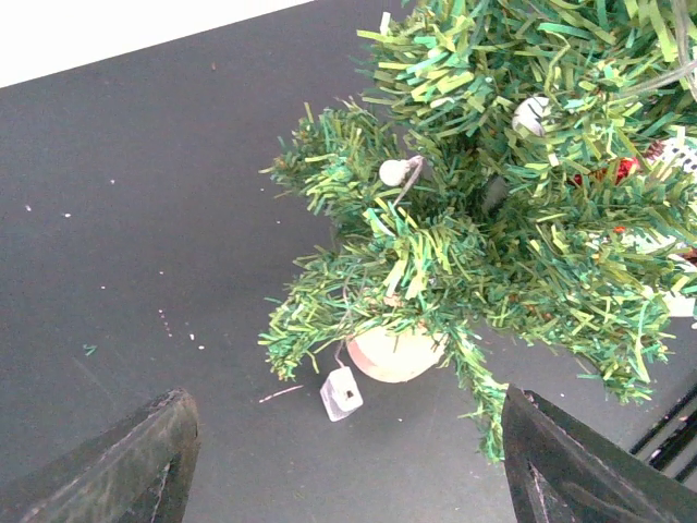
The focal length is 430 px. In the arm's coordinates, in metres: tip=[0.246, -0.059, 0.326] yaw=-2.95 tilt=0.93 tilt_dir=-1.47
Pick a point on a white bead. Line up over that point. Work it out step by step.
White bead: at (534, 109)
Going straight down, the gripper lands at: (308, 467)
Error right in the picture ~ 0.060 m
Error up in the picture ~ 0.098 m
Picture right, in the arm's axes = (cos(yaw), sin(yaw)) = (cos(-2.95), sin(-2.95)) = (-0.982, -0.190)
Picture up, in the arm's axes = (-sin(yaw), cos(yaw)) = (0.190, -0.982)
Move = error right * picture right + error up * picture up = 0.060 * (-0.982, -0.190) + 0.098 * (0.190, -0.982) = (-0.040, -0.108) m
Target = tip + move = (0.246, -0.059) + (-0.040, -0.108) = (0.206, -0.167) m
Length of the move = sqrt((-0.040)**2 + (-0.108)**2) = 0.115 m
Already lined up (within 0.02 m)? 0.115 >= 0.02, so no
